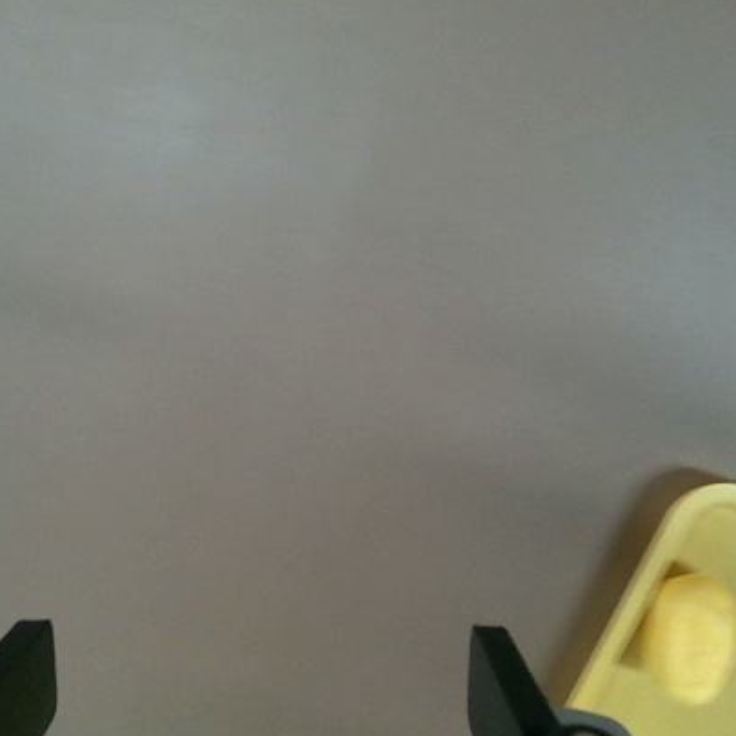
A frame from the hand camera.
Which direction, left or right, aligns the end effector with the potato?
Right
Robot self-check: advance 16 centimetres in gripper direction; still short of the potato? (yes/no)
Yes
